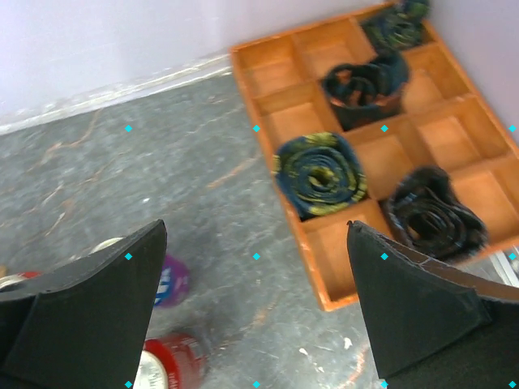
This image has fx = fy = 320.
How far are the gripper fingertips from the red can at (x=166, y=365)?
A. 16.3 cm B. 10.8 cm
A. 16.3 cm
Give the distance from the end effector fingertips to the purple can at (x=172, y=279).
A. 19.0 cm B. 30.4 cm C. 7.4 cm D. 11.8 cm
A. 19.0 cm
